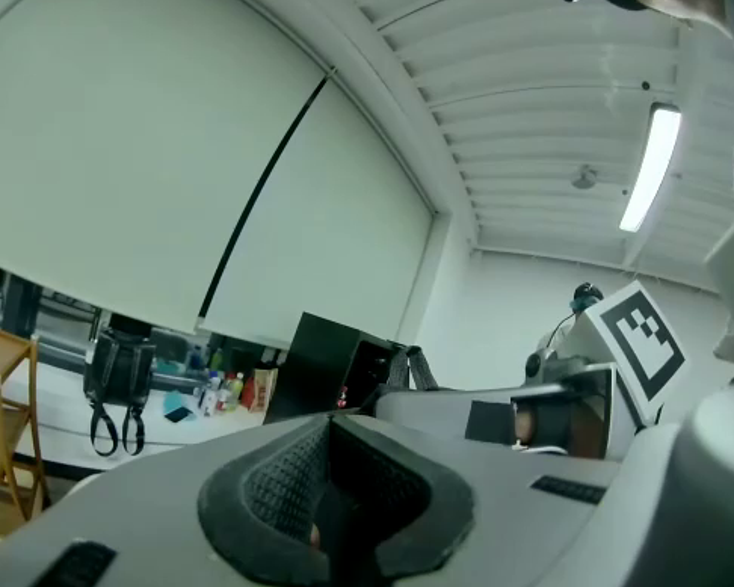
**Question:** Depth reading at point (242, 426)?
**Answer:** Approx. 2.9 feet.

**Question:** What is the depth value of point (515, 376)?
**Answer:** Approx. 7.9 feet.

**Question:** the depth at point (411, 272)?
**Answer:** Approx. 7.3 feet.

